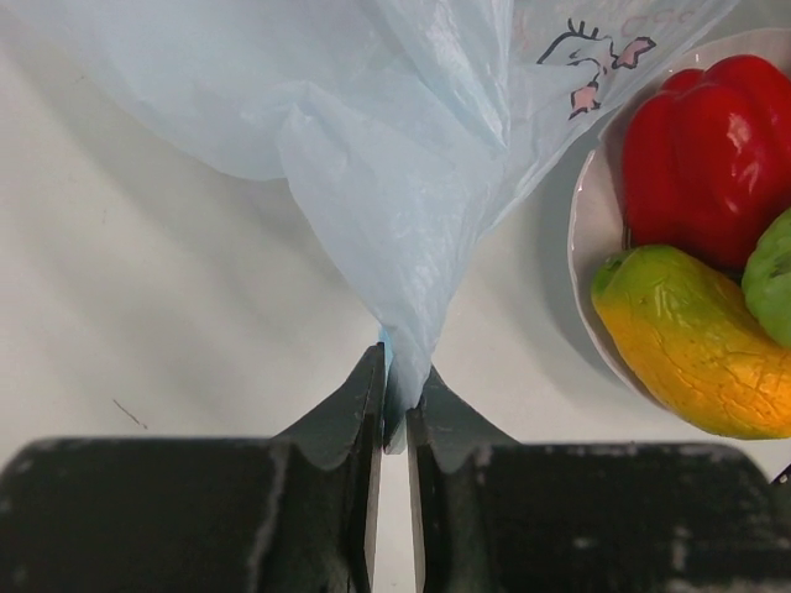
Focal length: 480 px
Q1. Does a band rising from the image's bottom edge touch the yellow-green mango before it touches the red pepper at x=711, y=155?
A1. Yes.

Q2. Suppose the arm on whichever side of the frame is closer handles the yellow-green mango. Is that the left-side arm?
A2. No.

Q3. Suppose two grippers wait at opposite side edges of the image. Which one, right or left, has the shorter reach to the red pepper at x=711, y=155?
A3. Right.

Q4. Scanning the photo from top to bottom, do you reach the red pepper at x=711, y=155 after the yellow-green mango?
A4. No.

